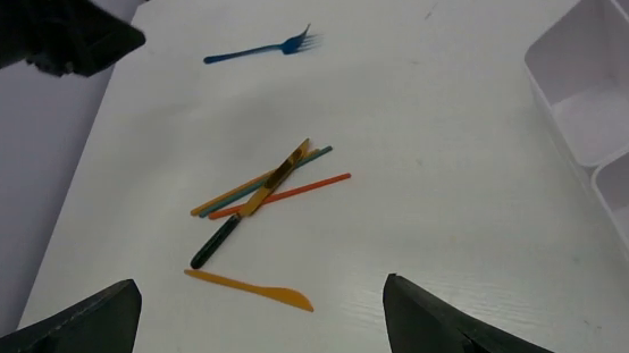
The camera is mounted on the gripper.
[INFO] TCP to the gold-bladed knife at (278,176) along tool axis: 26.4 cm
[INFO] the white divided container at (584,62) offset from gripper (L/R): 20.4 cm right
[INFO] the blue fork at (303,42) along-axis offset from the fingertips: 42.1 cm
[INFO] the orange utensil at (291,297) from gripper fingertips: 27.6 cm
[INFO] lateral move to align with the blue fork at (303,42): 3.9 cm right
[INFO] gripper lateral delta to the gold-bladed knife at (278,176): 0.8 cm right
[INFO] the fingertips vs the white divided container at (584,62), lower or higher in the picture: lower
